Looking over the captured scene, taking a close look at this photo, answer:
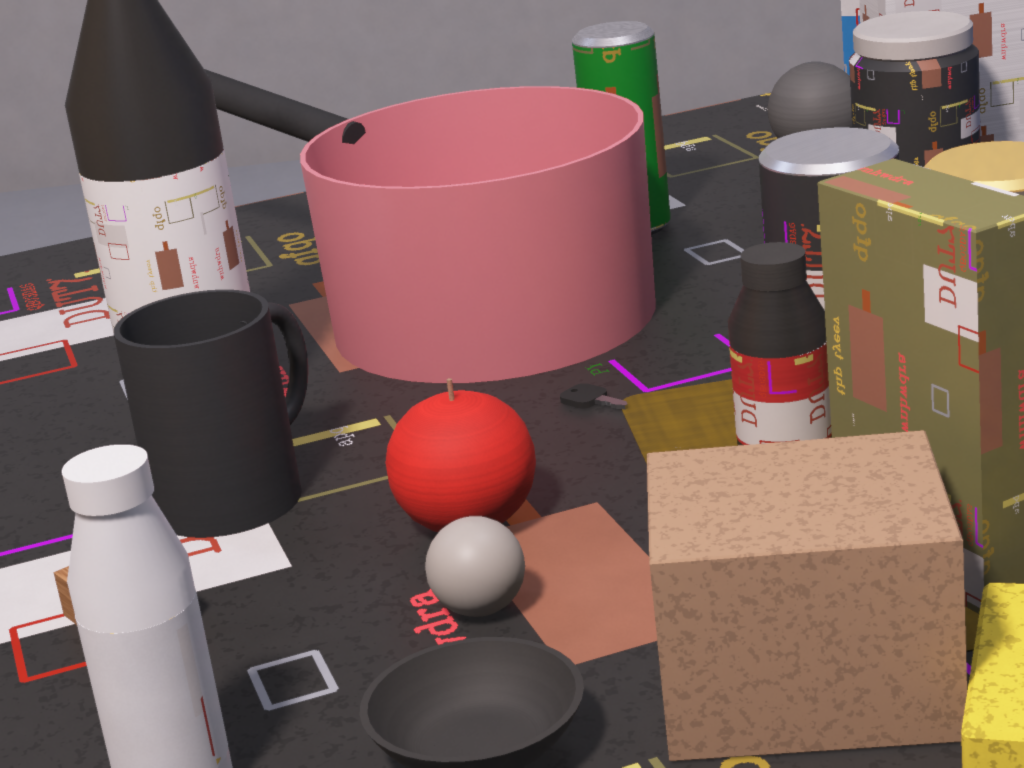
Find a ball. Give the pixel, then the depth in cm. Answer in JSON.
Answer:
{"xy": [810, 99], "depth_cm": 132.8}

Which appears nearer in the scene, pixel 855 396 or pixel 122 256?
pixel 855 396

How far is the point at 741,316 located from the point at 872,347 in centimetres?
11.1

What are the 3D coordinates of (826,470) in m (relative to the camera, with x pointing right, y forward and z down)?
(0.119, 0.721, 0.033)

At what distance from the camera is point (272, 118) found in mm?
1189

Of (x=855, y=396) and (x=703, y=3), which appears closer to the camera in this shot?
(x=855, y=396)

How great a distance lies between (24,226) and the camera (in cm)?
379.4

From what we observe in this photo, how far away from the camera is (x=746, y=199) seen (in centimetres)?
129.8

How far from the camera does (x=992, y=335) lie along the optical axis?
2.381 ft

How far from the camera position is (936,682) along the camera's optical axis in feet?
2.246

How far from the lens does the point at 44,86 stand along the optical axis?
3.953 meters

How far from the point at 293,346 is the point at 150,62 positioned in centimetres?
15.9

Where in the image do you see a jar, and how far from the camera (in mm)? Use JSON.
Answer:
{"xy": [917, 82], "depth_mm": 1197}

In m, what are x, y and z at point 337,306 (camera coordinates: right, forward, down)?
(-0.101, 1.098, -0.045)

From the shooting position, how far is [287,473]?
93.4 cm

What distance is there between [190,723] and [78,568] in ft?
0.237

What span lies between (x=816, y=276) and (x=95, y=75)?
1.268 feet

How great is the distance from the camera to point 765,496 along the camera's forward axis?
707 millimetres
